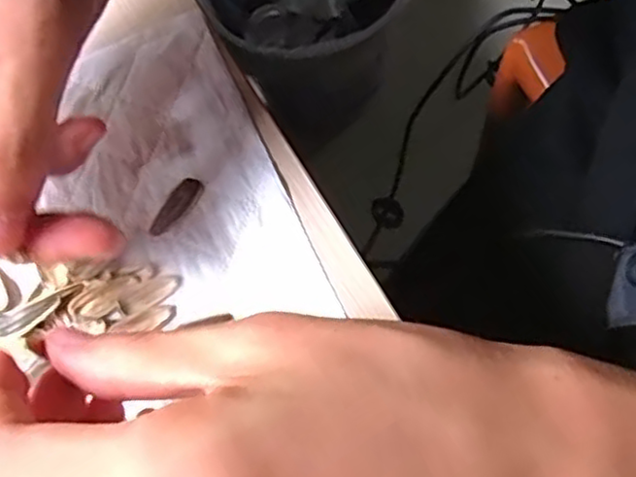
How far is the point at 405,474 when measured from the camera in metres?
0.14

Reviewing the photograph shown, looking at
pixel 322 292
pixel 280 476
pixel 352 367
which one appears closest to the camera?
pixel 280 476

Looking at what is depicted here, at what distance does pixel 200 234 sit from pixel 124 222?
0.03m

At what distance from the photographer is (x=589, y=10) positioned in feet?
1.45

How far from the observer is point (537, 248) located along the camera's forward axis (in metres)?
0.39

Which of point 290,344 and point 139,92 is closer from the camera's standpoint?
point 290,344

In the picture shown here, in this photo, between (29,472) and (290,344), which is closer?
(29,472)

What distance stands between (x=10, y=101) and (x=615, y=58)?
0.35 meters

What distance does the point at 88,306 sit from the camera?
22.0 centimetres

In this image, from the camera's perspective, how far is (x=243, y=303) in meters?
0.22

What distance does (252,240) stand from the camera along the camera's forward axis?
22.5 cm

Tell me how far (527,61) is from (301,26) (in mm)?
369

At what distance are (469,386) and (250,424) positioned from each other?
1.97 inches

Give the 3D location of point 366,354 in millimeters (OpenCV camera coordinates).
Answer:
(11, 26, 152)

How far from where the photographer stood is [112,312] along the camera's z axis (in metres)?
0.22

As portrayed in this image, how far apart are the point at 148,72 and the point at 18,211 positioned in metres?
0.09

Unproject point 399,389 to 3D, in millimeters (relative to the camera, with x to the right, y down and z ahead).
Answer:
(17, 32, 144)

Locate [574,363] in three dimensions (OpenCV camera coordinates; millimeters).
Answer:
(63, 31, 164)

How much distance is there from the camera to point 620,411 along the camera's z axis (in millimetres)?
156

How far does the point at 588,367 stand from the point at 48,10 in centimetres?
15.0

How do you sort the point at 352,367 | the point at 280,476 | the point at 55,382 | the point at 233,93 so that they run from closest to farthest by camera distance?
the point at 280,476 < the point at 352,367 < the point at 55,382 < the point at 233,93

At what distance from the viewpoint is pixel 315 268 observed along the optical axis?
21.9 centimetres

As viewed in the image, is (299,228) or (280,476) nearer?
(280,476)
